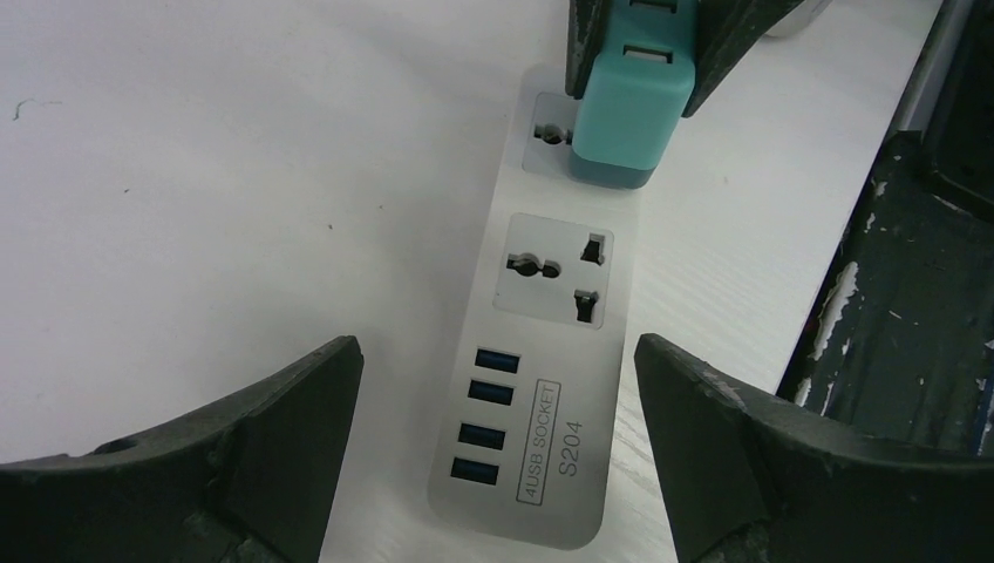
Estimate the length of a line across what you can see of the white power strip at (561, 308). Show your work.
Actual span ≈ 4.8 cm
Endpoints: (471, 291), (625, 321)
Span in the image = √((625 - 471)² + (321 - 291)²) = 157 px
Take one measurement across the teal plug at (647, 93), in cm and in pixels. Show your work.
Actual span ≈ 2.5 cm
Endpoints: (590, 75), (685, 105)
Span in the image = √((685 - 590)² + (105 - 75)²) = 100 px
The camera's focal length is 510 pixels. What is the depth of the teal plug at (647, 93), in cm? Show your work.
Distance from the camera = focal length · actual span / span in the image = 510 · 2.5 / 100 = 12.8 cm
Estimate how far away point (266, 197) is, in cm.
19.6
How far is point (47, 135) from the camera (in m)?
0.199
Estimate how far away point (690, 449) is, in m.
0.108
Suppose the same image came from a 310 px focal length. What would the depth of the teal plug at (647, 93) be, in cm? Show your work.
Distance from the camera = focal length · actual span / span in the image = 310 · 2.5 / 100 = 7.8 cm
